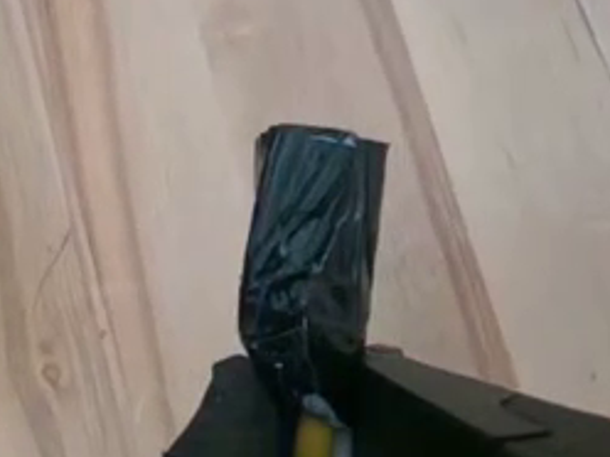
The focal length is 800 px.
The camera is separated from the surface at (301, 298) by 95 mm.
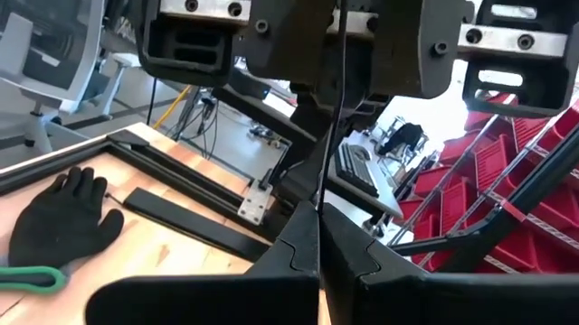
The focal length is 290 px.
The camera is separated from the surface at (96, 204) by 431 mm.
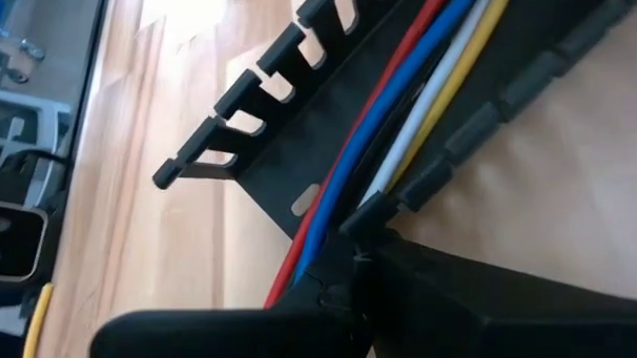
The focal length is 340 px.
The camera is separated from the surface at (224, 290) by 104 mm.
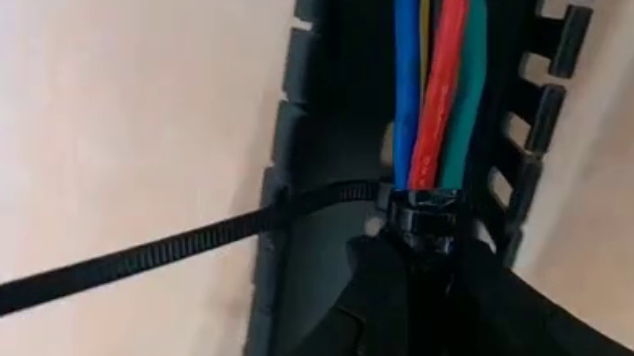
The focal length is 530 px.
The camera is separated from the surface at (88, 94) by 149 mm.
